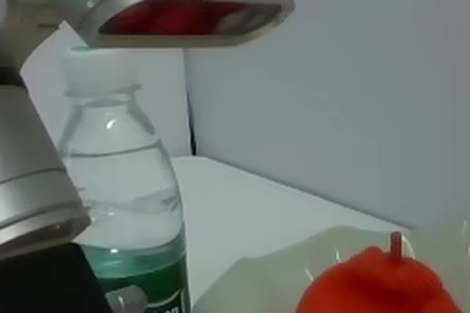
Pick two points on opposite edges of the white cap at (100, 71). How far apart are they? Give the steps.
Physical size ~ 3.0 cm
Edge pixels: (65, 71), (136, 71)
Size in pixels = 136 - 65 = 71 px
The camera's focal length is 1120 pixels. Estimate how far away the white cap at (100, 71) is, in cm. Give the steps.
Depth = focal length * physical size / size in pixels = 1120 * 3.0 / 71 = 47.3 cm
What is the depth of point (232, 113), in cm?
98.0
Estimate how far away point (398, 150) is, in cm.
77.6
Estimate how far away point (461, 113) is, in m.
0.708
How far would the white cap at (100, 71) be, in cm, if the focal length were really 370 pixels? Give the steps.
Depth = focal length * physical size / size in pixels = 370 * 3.0 / 71 = 15.6 cm
